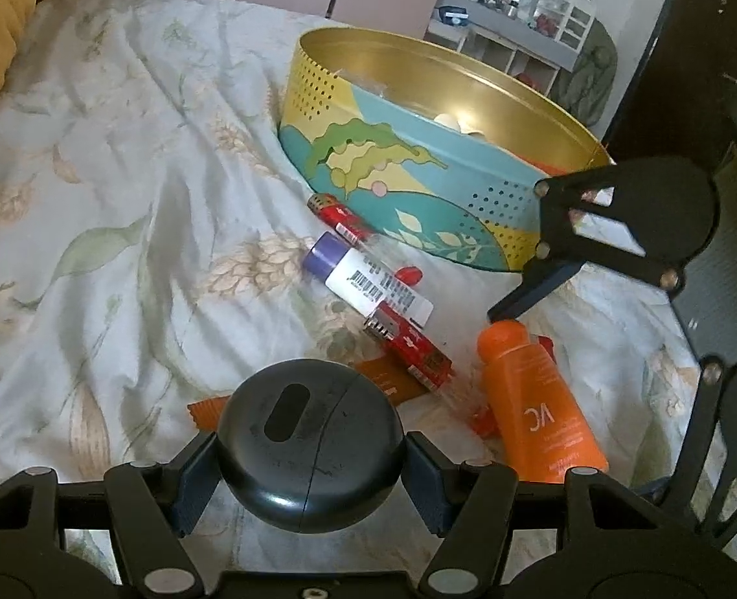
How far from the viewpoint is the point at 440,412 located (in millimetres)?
218

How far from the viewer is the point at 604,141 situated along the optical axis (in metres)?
2.56

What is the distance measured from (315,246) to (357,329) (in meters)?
0.05

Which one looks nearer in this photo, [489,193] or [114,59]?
[489,193]

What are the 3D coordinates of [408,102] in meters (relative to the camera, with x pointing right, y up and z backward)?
(0.045, 0.205, -0.475)

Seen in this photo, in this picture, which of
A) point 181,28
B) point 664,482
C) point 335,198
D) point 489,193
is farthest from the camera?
point 181,28

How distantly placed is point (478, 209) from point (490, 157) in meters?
0.04

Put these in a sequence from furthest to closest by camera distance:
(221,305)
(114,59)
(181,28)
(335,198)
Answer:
(181,28)
(114,59)
(335,198)
(221,305)

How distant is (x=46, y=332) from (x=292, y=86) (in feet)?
0.78

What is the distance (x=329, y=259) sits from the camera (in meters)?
0.24

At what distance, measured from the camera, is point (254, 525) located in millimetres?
147

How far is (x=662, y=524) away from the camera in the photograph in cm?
6.8

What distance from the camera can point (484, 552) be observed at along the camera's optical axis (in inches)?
2.66

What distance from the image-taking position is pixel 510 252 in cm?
31.2

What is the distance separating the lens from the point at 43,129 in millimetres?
252

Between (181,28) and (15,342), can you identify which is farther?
(181,28)

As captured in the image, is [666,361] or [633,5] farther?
[633,5]

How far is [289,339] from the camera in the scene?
214 millimetres

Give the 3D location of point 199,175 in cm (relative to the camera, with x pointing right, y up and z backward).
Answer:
(-9.7, 7.3, -26.3)

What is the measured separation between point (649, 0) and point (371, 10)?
6.068ft

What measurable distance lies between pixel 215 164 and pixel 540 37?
2345 mm

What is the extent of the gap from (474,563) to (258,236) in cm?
21.7

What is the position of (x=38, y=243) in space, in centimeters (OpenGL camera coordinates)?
(-15.7, 3.0, -19.2)
